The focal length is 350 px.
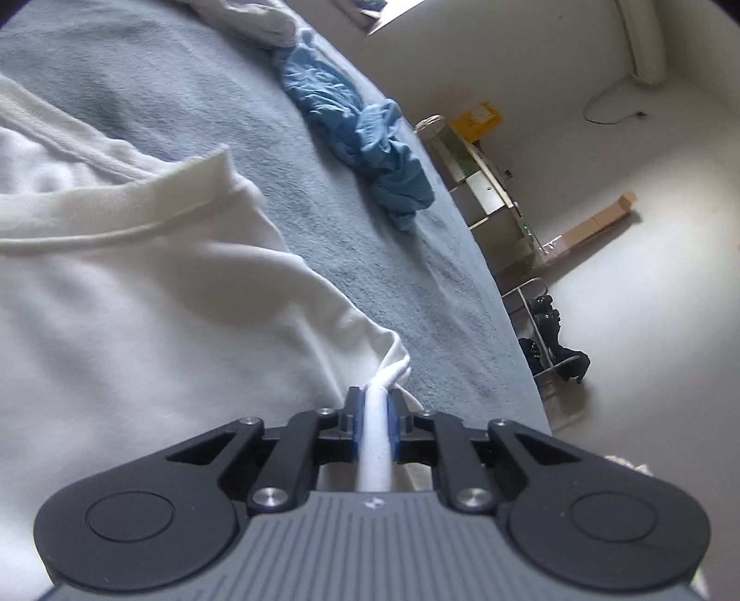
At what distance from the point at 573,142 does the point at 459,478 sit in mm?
2440

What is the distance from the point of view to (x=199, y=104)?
163 mm

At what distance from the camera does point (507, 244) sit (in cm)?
166.0

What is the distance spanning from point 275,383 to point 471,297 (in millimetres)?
382

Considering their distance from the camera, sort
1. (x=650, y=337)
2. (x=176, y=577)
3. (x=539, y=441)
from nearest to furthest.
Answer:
1. (x=176, y=577)
2. (x=539, y=441)
3. (x=650, y=337)

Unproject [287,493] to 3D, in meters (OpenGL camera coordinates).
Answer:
(-0.018, -0.036, -0.063)

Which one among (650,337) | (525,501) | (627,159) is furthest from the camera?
(627,159)

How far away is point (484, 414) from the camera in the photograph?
0.30 m

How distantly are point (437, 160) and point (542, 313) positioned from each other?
99.0cm

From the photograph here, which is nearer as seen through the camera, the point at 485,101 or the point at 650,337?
the point at 650,337

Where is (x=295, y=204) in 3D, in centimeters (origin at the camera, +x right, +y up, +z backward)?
(-4.8, 7.0, -20.2)

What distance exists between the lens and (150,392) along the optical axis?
7.8 centimetres

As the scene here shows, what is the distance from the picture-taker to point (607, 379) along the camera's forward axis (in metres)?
1.35

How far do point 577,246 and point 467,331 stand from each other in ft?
5.36

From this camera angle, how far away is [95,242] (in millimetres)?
78

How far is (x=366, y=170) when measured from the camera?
0.32 m

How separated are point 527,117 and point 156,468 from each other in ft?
8.00

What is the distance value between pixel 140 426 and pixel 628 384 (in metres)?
1.76

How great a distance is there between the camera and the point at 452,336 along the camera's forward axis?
0.32 m

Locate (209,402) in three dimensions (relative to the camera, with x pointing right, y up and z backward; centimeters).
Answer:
(-4.9, -2.6, -9.3)

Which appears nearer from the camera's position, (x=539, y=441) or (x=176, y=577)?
(x=176, y=577)

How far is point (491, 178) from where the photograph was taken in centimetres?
151.3

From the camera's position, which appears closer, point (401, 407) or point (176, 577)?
point (176, 577)
